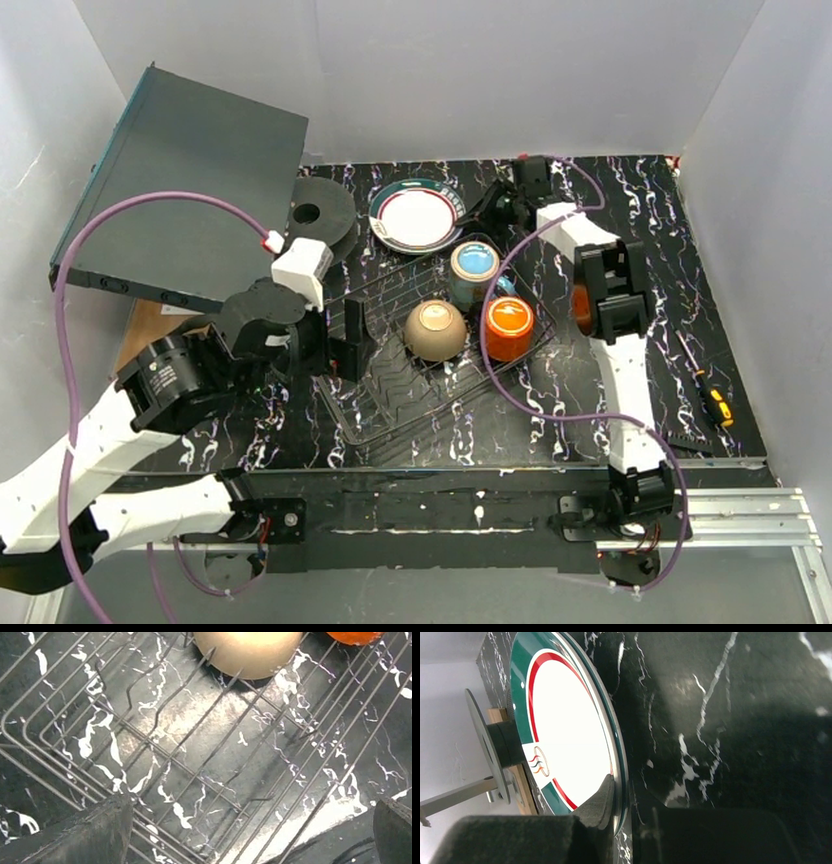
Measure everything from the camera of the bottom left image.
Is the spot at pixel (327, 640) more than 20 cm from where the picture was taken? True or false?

True

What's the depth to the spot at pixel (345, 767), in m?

It's about 0.456 m away.

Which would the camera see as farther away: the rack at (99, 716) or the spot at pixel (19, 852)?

The rack at (99, 716) is the more distant one.

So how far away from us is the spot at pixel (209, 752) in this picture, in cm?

It's roughly 44.0 cm from the lens.

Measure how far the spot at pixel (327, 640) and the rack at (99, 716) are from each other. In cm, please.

I get 26.8 cm.

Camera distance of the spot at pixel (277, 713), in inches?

Maybe 17.9 in.

